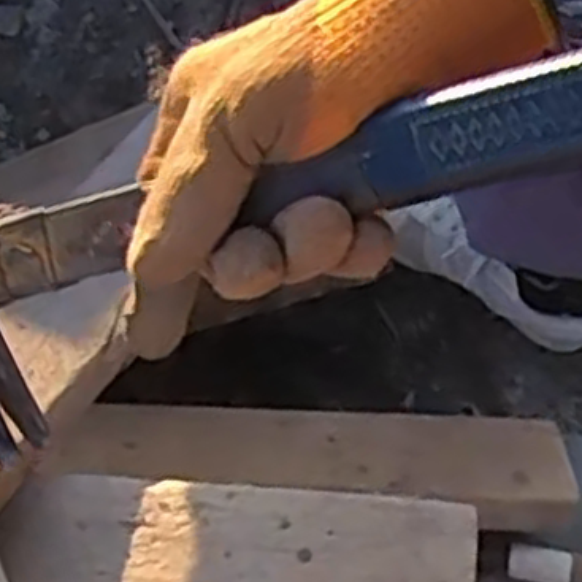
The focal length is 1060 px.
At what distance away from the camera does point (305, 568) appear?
542 millimetres

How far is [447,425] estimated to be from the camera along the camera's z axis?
32.35 inches

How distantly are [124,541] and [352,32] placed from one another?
12.90 inches

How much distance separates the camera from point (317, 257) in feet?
1.196

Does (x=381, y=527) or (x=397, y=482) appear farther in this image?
(x=397, y=482)

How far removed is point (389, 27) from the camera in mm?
338

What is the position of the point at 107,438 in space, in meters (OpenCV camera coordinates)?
(-0.130, 0.104, 0.766)

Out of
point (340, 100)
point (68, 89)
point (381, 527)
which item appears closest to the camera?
point (340, 100)

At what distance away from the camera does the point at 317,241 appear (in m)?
0.355

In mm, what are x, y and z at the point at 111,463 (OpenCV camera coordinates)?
(-125, 121, 758)

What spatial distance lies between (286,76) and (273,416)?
51.8 centimetres

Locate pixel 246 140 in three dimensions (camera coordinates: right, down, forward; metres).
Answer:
(-0.014, -0.048, 0.341)

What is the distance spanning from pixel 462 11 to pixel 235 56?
3.01 inches

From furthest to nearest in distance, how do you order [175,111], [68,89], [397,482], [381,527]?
[68,89] → [397,482] → [381,527] → [175,111]

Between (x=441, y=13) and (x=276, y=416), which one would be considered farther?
(x=276, y=416)

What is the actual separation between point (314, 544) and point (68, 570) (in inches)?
4.98

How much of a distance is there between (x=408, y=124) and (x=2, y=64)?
799 millimetres

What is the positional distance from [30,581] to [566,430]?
0.465 meters

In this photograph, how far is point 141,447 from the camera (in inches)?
30.44

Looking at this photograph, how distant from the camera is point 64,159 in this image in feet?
2.931

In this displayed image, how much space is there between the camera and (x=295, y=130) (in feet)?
1.117

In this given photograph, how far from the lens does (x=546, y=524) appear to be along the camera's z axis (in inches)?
31.27

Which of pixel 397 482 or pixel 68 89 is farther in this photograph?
pixel 68 89
